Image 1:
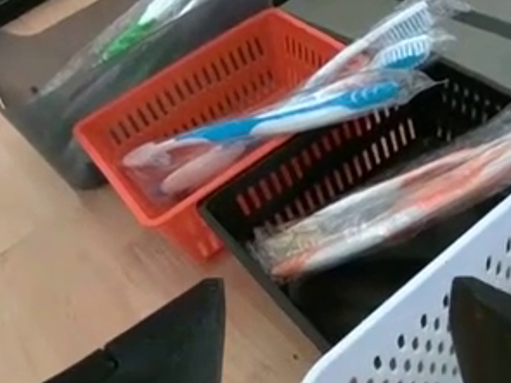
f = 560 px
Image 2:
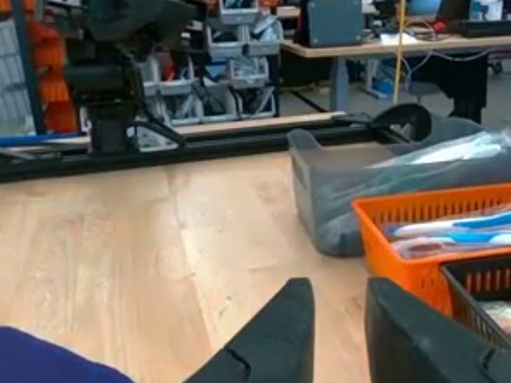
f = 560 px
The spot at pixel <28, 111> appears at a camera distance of two hundred sixty-seven centimetres.
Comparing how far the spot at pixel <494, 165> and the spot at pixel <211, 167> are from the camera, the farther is the spot at pixel <211, 167>.
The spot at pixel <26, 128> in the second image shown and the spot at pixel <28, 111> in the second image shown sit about nine centimetres from each other.
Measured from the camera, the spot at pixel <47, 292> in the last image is forty-six centimetres away.
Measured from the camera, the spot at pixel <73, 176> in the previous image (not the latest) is thirty-eight centimetres away.
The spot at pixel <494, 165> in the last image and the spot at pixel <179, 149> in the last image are forty-one centimetres apart.
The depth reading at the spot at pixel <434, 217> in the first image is twenty-one centimetres.
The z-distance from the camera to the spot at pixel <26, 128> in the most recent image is two hundred seventy centimetres.
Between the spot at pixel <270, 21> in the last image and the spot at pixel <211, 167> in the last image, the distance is one hundred sixty-eight centimetres.
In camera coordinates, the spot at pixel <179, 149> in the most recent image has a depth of seventy-four centimetres.
